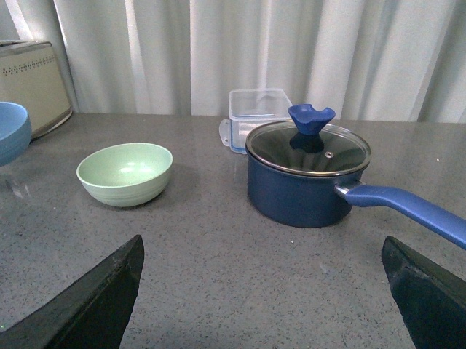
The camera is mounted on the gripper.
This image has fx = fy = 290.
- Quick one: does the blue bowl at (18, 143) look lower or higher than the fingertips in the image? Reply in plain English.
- In the image, the blue bowl at (18, 143) appears higher than the fingertips.
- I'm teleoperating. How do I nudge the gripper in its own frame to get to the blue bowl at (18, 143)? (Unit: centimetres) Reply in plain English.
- The gripper should go 31.5 cm to the left, 9.2 cm down and 30.2 cm forward.
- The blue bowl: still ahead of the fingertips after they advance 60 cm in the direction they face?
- No.
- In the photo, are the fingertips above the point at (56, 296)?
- Yes.
